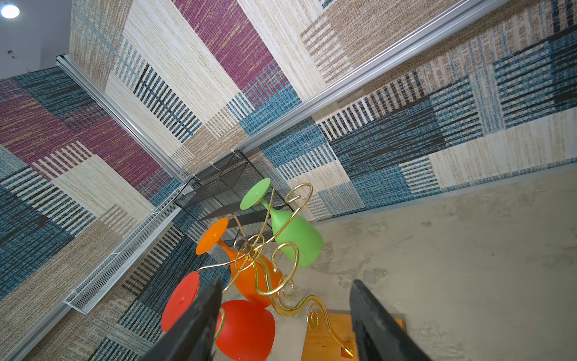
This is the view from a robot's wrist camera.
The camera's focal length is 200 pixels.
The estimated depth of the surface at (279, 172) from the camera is 72.7 cm.
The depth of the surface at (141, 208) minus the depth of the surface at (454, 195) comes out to 25.0 cm.
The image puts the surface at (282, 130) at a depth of 53.5 cm.
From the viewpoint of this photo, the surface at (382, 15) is 38.6 cm away.
